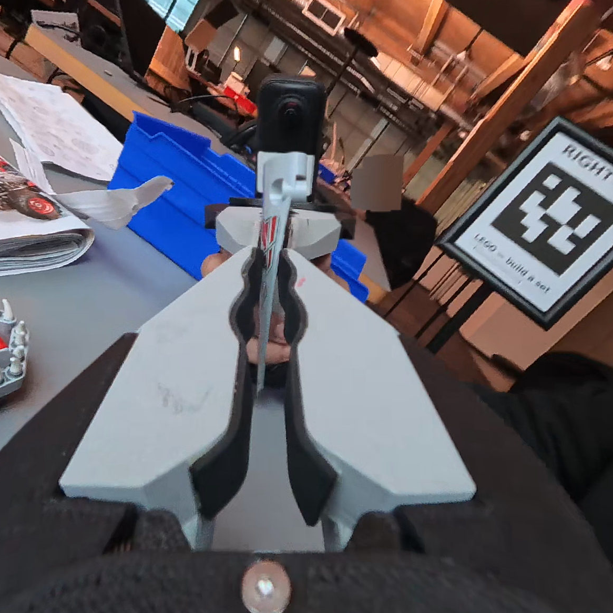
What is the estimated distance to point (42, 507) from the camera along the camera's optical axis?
5.9cm

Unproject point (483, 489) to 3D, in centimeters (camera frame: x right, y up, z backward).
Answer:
(2.6, -2.8, -6.8)

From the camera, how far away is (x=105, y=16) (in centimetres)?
251.3

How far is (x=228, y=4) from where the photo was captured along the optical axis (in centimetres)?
306.0

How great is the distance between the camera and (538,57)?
11.422ft

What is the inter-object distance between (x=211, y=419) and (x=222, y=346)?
0.020 meters

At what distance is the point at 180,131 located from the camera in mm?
481

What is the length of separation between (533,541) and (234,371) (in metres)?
0.054

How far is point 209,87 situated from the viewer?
370.0cm

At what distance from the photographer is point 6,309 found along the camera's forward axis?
0.182 meters

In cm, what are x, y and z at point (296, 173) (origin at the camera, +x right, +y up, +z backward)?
(-0.5, 4.8, -15.1)

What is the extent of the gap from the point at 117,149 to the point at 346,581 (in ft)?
1.935

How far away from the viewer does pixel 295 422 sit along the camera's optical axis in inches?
3.00

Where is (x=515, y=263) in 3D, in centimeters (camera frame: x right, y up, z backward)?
(37.3, 8.3, -81.5)

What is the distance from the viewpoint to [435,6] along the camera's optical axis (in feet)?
15.645
